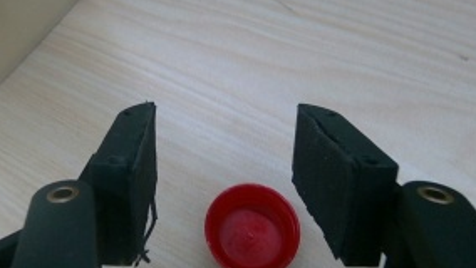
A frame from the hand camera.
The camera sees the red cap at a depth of 13.6 centimeters.
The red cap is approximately 3.3 centimeters in width.
